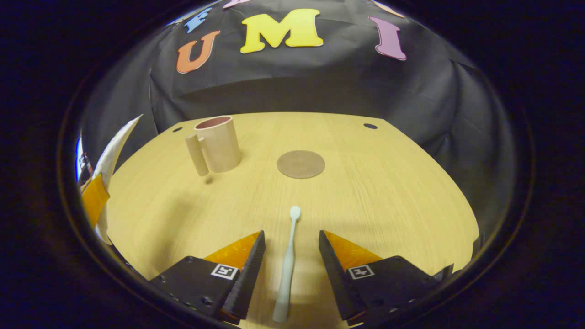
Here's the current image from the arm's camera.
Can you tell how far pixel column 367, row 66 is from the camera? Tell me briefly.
Depth: 39.2 cm.
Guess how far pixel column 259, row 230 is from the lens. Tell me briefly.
About 16.7 cm.
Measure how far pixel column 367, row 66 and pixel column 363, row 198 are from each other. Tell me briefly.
That's roughly 57.9 cm.
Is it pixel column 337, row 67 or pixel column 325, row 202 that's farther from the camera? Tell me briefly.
Farther: pixel column 337, row 67
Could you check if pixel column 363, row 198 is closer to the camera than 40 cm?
Yes
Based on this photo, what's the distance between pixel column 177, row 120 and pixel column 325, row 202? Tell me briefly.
I'd say 105.5 cm.
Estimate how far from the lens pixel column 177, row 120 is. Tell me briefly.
It's roughly 70.3 cm from the lens.
